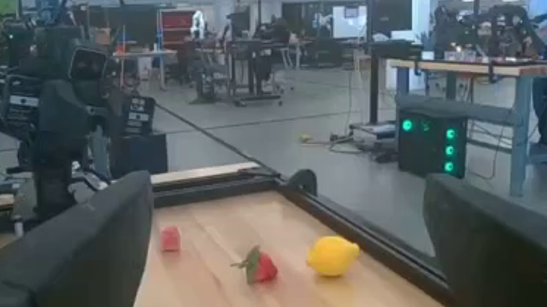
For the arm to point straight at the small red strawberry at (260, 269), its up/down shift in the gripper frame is 27.9 centimetres down.
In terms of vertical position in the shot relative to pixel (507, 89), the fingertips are further down.
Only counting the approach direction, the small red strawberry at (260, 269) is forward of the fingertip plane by 34.2 centimetres.
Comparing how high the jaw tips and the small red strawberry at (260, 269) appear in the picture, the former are higher.
